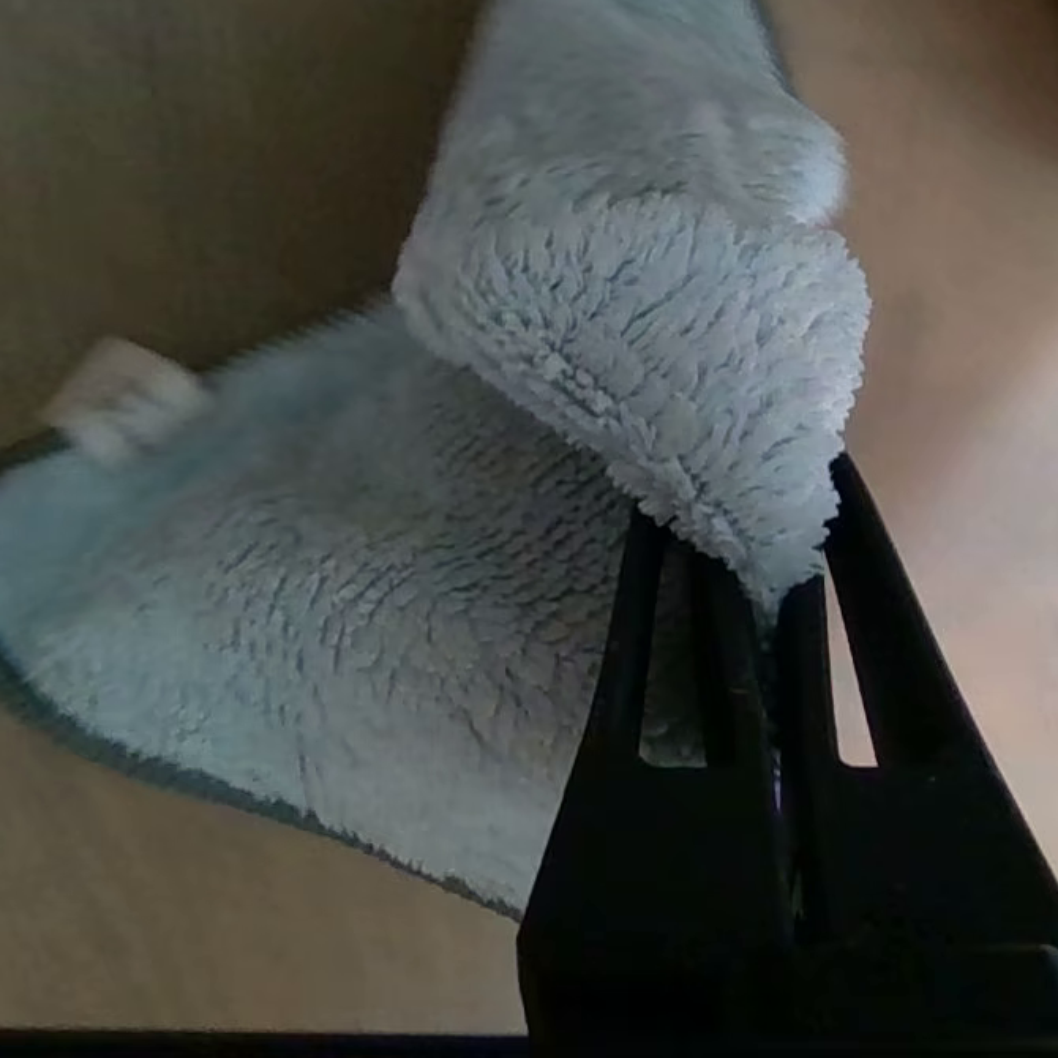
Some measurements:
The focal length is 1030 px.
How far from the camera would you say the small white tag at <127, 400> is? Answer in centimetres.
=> That's 18.8 centimetres.
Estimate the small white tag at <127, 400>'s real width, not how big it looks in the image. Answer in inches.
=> Maybe 0.8 inches.
